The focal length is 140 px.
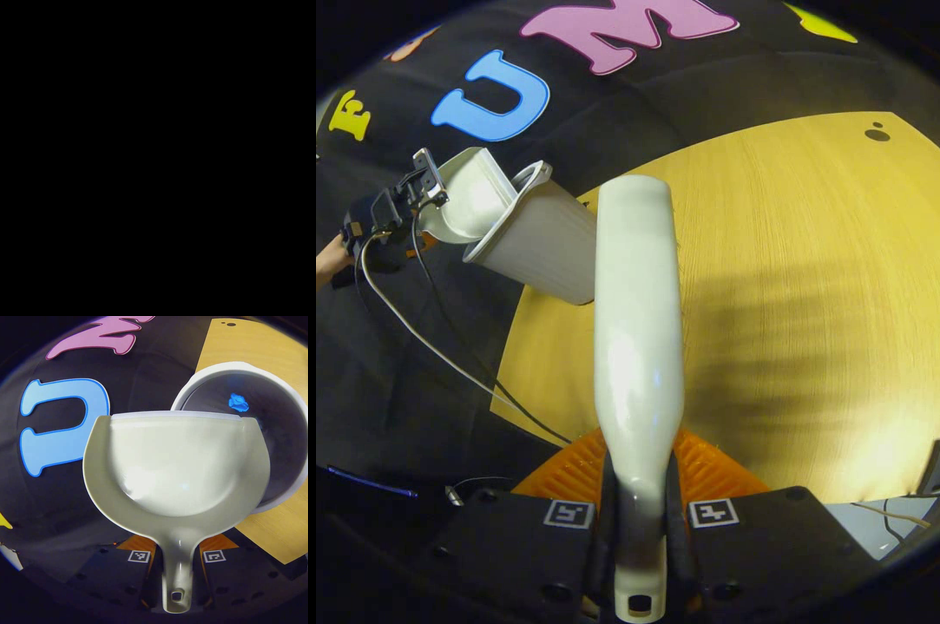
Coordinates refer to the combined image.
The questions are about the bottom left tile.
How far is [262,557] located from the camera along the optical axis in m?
0.04

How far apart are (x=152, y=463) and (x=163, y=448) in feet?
0.06

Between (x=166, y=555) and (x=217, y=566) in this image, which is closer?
(x=217, y=566)

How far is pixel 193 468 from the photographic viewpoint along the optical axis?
111 mm

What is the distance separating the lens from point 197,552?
7.3 centimetres

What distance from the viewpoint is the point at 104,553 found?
68 millimetres

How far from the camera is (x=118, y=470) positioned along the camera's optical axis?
121mm

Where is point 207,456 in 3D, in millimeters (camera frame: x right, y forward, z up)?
(44, 107, 13)

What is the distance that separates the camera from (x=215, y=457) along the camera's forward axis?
10.6 centimetres

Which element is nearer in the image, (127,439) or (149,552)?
(149,552)

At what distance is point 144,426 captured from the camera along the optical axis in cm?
10.7

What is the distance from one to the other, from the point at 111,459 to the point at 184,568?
12.4 cm

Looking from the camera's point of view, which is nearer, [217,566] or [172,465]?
[217,566]

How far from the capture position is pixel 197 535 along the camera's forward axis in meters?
0.10

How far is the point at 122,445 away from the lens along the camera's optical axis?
0.12 meters

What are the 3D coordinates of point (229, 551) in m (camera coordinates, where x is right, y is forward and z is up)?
(0.045, 0.062, -0.059)

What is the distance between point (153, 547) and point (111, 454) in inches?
3.64

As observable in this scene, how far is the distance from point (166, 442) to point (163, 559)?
109 mm

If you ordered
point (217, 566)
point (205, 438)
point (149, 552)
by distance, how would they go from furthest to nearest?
point (205, 438) → point (149, 552) → point (217, 566)

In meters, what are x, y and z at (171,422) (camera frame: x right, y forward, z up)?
(0.013, 0.103, 0.043)

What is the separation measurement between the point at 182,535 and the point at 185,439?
92 millimetres

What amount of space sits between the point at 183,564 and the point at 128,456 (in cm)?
11.4

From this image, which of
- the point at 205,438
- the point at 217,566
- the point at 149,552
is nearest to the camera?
the point at 217,566
